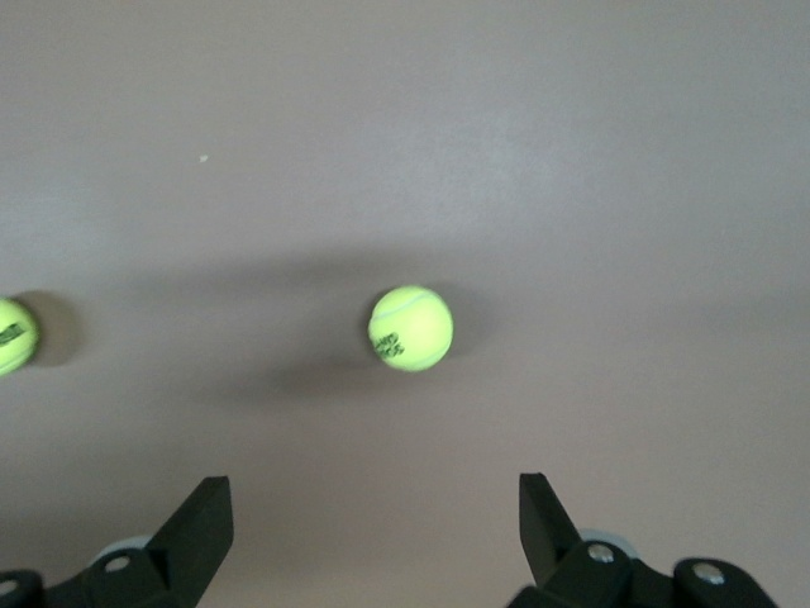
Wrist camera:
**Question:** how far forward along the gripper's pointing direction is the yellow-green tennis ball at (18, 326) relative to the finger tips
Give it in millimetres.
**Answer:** Approx. 239 mm

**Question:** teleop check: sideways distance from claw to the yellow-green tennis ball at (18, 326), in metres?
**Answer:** Left 0.305 m

